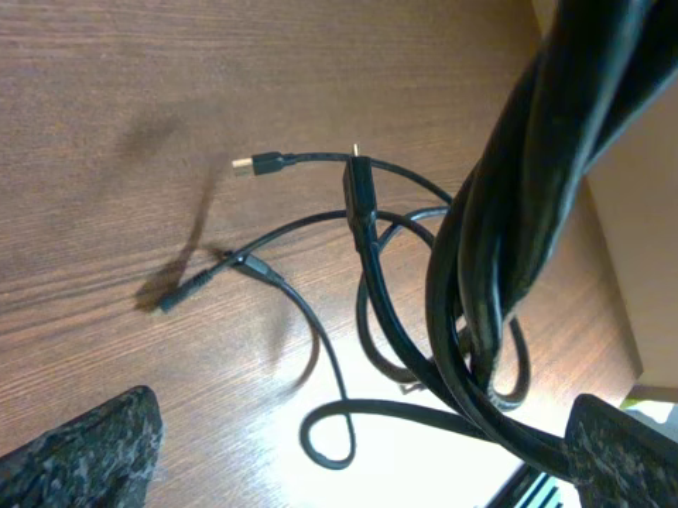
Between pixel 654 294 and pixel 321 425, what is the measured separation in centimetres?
62.3

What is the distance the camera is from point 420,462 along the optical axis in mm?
423

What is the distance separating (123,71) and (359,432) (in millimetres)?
331

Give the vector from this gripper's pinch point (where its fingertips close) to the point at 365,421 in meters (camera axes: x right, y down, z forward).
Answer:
(0.017, 0.111, 0.300)

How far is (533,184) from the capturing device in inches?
2.81

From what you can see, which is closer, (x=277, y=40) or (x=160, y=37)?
(x=160, y=37)

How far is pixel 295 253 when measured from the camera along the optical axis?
0.383m

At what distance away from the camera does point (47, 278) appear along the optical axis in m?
0.282

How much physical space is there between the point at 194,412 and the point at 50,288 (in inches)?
4.67

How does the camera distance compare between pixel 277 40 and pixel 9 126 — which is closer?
pixel 9 126

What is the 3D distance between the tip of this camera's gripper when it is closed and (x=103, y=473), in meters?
0.048

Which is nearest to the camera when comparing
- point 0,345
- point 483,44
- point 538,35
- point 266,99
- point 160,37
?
point 0,345

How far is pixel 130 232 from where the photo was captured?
313 millimetres

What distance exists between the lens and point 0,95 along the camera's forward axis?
285 mm

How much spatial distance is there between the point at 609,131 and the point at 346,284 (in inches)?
13.71

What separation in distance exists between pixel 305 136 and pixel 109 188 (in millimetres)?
168

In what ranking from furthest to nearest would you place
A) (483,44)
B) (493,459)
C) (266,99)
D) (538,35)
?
(538,35) > (483,44) > (493,459) > (266,99)

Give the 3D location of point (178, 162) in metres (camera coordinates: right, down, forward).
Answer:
(-0.115, -0.066, 0.340)

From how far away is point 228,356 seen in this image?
33.6 cm

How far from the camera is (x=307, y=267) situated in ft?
1.270

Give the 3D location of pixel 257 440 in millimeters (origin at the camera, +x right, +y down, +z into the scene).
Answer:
(-59, 136, 338)

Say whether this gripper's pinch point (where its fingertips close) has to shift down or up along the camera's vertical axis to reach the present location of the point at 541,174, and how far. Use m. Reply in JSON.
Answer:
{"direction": "up", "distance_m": 0.046}

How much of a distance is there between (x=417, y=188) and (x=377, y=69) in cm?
13.0

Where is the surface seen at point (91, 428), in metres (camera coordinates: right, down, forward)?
(-0.039, 0.028, 0.075)

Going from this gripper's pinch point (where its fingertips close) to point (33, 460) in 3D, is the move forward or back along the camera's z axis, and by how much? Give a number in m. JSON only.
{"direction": "back", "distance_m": 0.029}

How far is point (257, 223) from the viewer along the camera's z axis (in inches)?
14.45

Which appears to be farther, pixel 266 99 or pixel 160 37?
pixel 266 99
